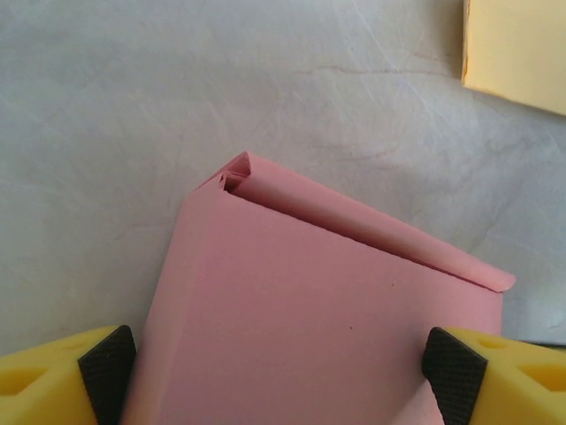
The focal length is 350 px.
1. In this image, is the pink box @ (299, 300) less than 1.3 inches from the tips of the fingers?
Yep.
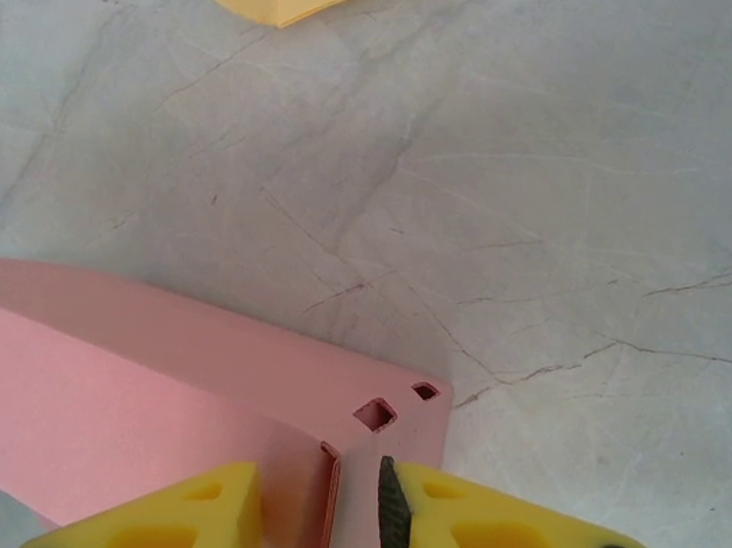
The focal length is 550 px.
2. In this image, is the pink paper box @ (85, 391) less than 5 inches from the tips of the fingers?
Yep.
